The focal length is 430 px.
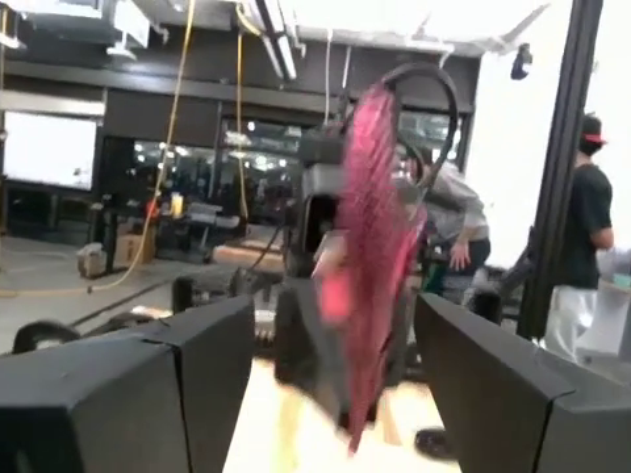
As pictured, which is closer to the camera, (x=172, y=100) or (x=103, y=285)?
(x=103, y=285)

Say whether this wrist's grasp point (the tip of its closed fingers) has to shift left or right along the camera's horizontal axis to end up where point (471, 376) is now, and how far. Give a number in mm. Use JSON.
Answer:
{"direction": "right", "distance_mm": 24}

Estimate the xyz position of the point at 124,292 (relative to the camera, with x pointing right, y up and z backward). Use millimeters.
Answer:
(-1696, -495, -3678)

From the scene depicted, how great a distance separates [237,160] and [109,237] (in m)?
1.54

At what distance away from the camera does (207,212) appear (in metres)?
3.91

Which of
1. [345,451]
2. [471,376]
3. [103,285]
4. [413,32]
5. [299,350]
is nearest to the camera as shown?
[471,376]

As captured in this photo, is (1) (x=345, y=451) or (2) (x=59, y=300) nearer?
(1) (x=345, y=451)

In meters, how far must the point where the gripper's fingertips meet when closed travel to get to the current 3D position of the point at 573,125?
0.75

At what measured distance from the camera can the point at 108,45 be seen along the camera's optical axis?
4.42 metres

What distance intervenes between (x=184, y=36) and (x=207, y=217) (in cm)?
214.5

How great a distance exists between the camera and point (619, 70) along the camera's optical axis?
403.4 cm

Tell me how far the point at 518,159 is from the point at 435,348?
4.79 m

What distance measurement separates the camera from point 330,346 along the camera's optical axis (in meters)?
0.19

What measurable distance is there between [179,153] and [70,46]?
5.345 ft

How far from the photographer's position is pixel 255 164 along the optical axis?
4651mm

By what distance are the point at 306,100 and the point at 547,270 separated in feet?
14.28

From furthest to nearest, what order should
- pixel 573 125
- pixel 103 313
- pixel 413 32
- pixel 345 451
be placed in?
pixel 413 32
pixel 103 313
pixel 573 125
pixel 345 451

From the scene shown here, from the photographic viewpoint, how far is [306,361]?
0.20 m

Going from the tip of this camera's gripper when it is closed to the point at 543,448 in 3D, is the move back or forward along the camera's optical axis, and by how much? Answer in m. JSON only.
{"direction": "back", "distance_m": 0.050}

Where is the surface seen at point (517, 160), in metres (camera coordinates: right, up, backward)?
(2.023, 0.759, -4.374)

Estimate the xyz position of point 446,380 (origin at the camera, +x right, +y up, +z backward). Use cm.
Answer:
(2.7, -3.0, -8.8)

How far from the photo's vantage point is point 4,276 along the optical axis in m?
3.60

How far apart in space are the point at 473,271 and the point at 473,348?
3051 mm

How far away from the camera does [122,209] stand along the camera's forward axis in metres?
4.03

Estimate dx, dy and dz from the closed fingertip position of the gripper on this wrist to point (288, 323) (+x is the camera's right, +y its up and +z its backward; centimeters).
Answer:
(-1.8, -2.4, -10.4)

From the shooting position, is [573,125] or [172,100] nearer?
[573,125]

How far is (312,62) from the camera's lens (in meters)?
4.77
